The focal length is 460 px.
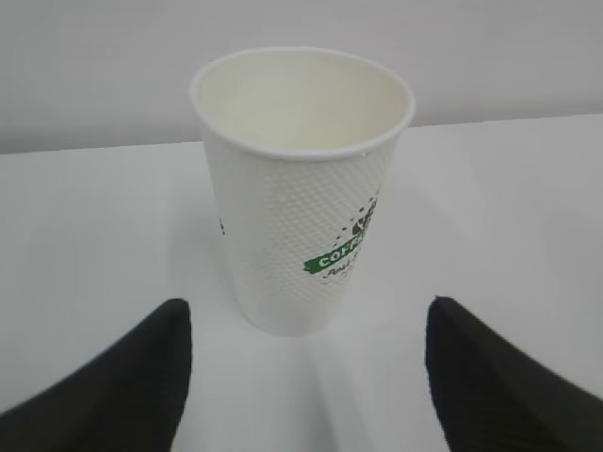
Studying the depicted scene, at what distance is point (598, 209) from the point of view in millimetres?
324

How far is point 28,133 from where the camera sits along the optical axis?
0.356 m

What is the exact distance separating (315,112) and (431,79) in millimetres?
223

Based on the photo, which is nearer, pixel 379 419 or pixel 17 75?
pixel 379 419

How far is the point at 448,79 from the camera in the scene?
0.410 metres

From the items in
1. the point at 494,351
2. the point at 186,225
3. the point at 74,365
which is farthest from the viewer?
the point at 186,225

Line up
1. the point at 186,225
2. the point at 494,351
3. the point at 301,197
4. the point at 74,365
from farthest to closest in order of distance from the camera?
the point at 186,225
the point at 74,365
the point at 301,197
the point at 494,351

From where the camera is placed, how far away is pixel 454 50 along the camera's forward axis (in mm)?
391

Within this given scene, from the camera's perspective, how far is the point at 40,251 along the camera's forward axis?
266 millimetres

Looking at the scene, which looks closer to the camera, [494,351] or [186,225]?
[494,351]

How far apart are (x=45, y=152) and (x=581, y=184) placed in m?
0.398

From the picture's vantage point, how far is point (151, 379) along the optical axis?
0.092 metres

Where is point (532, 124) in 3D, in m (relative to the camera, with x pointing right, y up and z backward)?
(0.209, 0.078, -0.423)

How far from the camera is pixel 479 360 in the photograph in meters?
0.089

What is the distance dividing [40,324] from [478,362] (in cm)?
21.4

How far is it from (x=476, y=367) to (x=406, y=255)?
19.1 centimetres

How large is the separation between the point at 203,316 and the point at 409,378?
0.105 metres

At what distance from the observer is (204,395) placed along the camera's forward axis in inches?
8.05

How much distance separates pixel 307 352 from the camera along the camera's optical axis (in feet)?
0.734

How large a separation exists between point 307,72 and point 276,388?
0.469ft

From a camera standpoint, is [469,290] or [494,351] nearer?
[494,351]

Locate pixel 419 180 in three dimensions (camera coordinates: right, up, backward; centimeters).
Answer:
(8.7, 2.2, -34.2)

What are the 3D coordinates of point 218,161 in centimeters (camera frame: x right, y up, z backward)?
(-2.9, 1.7, -16.1)
